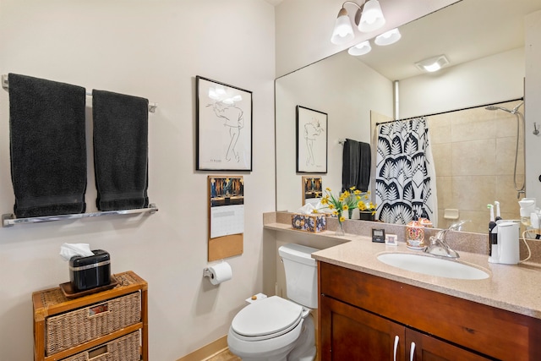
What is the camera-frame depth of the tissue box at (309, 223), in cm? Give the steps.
Opposite edges: (291, 223), (326, 223)
Real span across the view ≈ 27.2 cm
Span in pixels = 326 − 291 = 35 px
Focal length ≈ 260 px
Depth = focal length × real span / span in pixels = 260 × 27.2 / 35 = 202.1 cm
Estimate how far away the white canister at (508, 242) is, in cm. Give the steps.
Opposite edges: (508, 220), (508, 264)
Real span across the view ≈ 20.1 cm
Span in pixels = 264 − 220 = 44 px
Depth = focal length × real span / span in pixels = 260 × 20.1 / 44 = 118.8 cm
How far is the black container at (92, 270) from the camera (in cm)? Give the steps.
Opposite edges: (92, 250), (92, 288)
Real span across the view ≈ 17.7 cm
Span in pixels = 288 − 250 = 38 px
Depth = focal length × real span / span in pixels = 260 × 17.7 / 38 = 121.1 cm
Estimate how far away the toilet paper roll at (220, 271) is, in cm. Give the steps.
Opposite edges: (209, 279), (232, 271)
Real span across the view ≈ 17.3 cm
Span in pixels = √((232 − 209)² + (279 − 271)²) = 24 px
Depth = focal length × real span / span in pixels = 260 × 17.3 / 24 = 187.4 cm
